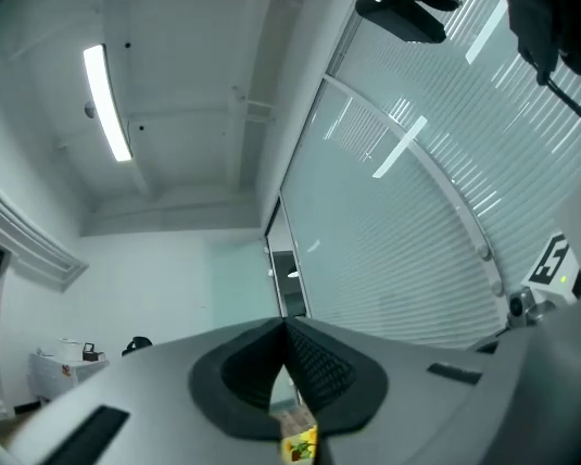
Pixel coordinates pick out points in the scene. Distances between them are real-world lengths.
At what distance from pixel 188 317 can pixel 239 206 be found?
5.375 feet

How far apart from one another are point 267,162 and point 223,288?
1588mm

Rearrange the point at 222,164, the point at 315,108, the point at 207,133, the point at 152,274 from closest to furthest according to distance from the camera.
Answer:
the point at 315,108, the point at 152,274, the point at 207,133, the point at 222,164

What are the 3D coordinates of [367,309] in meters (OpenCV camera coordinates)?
(0.330, 0.320, 0.621)

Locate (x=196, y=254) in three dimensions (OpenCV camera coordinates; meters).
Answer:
(-1.159, 0.268, 1.814)

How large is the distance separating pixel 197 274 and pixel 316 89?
205.4cm

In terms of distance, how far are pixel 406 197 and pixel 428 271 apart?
23.9 cm

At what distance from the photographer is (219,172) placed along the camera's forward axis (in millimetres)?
2307

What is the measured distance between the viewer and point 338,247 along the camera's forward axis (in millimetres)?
809

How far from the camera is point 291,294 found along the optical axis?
266.3 cm

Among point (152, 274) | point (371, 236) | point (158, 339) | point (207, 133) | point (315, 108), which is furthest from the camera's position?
point (207, 133)

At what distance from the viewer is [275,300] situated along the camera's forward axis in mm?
1855

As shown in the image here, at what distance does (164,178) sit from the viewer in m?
2.00

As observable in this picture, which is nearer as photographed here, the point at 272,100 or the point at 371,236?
the point at 371,236

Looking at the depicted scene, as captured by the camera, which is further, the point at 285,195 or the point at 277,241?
the point at 277,241

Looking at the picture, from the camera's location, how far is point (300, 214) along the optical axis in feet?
3.90

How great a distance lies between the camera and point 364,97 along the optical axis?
55.3cm

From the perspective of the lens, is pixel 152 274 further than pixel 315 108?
Yes

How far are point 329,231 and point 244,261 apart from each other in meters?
1.40

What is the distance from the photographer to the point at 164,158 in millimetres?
1751

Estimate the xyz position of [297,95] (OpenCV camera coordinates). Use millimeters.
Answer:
(63, -1060, 1060)

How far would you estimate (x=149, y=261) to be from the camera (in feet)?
5.13

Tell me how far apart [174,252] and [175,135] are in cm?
146.5
